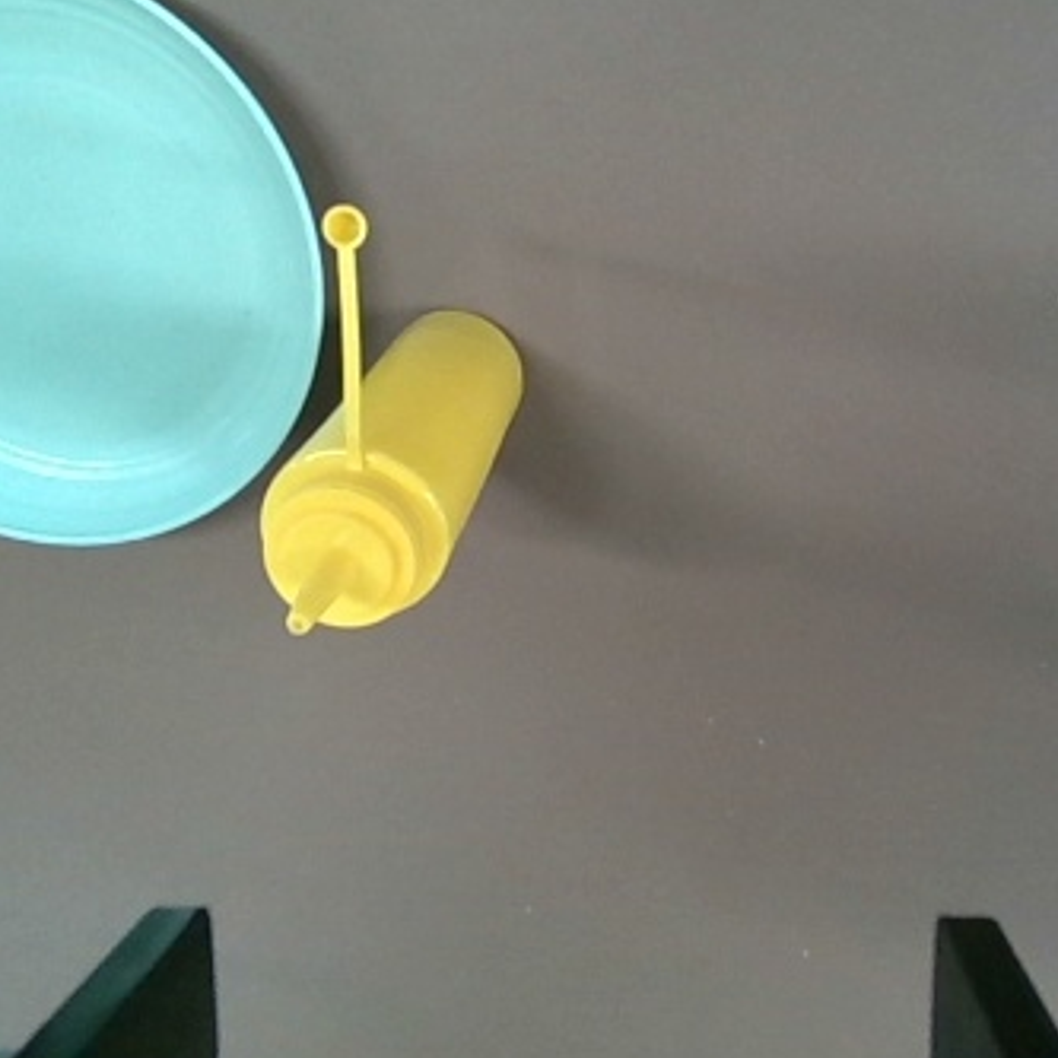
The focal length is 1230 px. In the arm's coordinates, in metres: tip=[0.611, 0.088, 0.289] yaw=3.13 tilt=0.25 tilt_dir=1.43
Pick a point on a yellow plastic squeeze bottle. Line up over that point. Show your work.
Yellow plastic squeeze bottle: at (363, 513)
Spot straight below the gripper: (652, 376)
Gap right in the picture ≈ -0.065 m
Gap up in the picture ≈ 0.004 m
Picture right, in the arm's axes = (cos(yaw), sin(yaw)) = (cos(3.13), sin(3.13)) = (-1.000, 0.012)
Picture up, in the arm's axes = (-sin(yaw), cos(yaw)) = (-0.012, -1.000)
Move = gap right · picture right + gap up · picture up = -0.065 · (-1.000, 0.012) + 0.004 · (-0.012, -1.000) = (0.065, -0.005) m
Target = tip + move = (0.611, 0.088) + (0.065, -0.005) = (0.676, 0.083) m
Length of the move = √(0.065² + (-0.005)²) = 0.065 m
Lined up before moving (within 0.02 m)? 0.065 ≥ 0.02, so no
